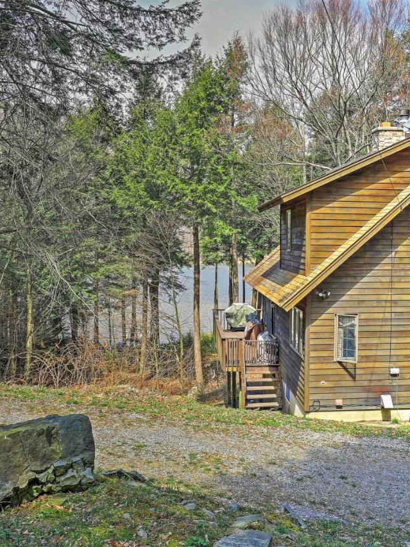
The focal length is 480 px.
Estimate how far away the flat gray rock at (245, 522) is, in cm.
503.9
